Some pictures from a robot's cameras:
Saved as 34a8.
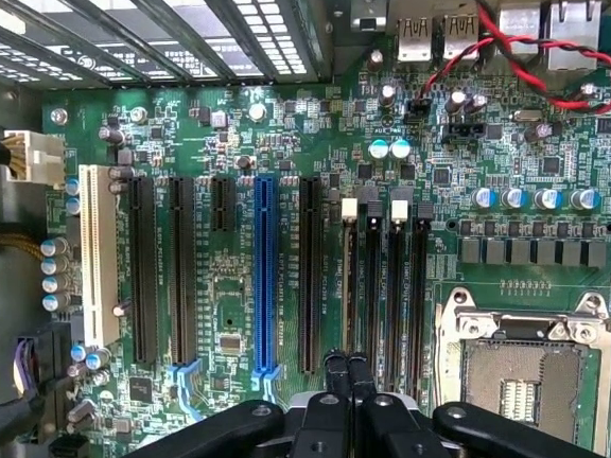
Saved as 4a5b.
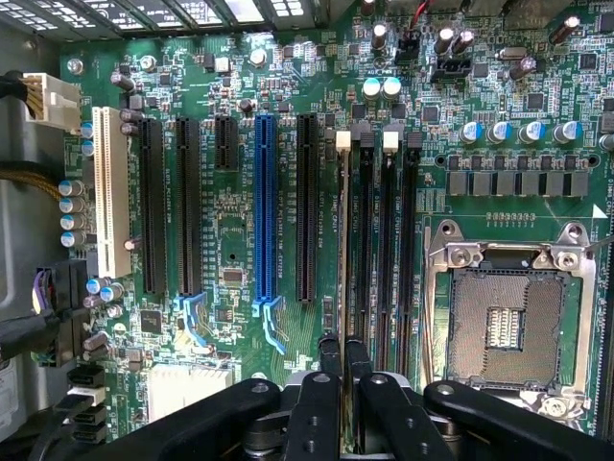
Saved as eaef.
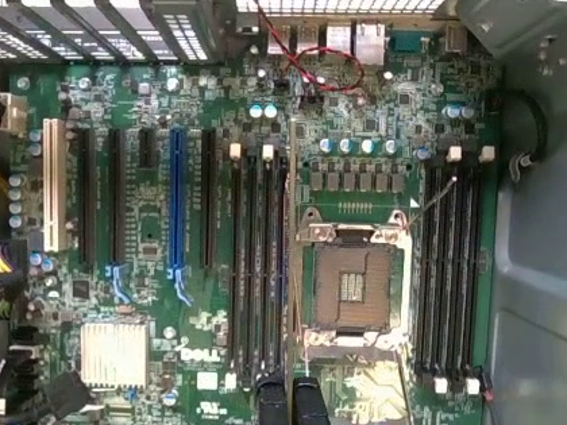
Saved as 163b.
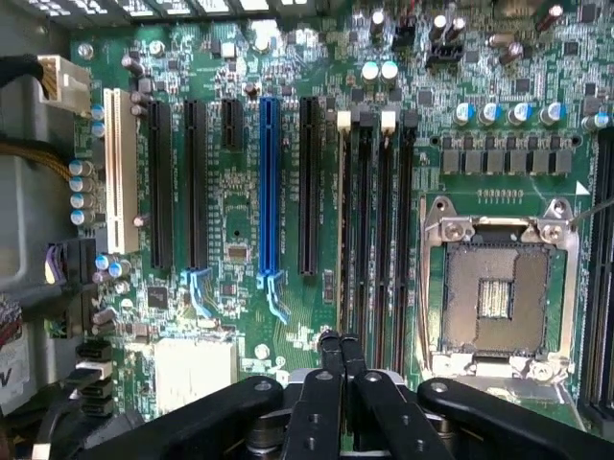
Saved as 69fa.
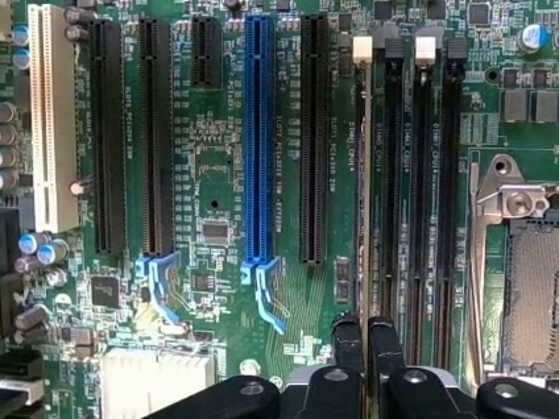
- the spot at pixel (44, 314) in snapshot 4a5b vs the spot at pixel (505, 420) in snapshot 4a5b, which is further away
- The spot at pixel (44, 314) in snapshot 4a5b.
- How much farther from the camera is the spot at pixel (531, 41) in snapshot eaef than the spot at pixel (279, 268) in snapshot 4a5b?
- 3.0 inches.
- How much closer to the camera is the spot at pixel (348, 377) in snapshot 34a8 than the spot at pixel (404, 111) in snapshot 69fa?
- 2.1 inches.
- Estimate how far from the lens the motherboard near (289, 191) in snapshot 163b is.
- 7.9 inches.
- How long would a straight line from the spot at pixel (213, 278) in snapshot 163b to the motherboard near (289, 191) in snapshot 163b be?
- 2.5 inches.
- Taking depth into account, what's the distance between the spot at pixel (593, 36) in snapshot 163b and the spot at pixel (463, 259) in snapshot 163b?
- 4.8 inches.
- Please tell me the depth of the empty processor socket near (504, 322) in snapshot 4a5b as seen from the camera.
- 7.1 inches.
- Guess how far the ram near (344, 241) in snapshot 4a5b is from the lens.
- 7.2 inches.
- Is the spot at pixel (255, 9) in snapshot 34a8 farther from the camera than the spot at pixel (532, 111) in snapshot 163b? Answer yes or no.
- No.
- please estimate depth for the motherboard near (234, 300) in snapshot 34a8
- 7.9 inches.
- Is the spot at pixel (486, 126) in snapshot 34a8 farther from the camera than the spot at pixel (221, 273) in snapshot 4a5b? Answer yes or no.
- No.
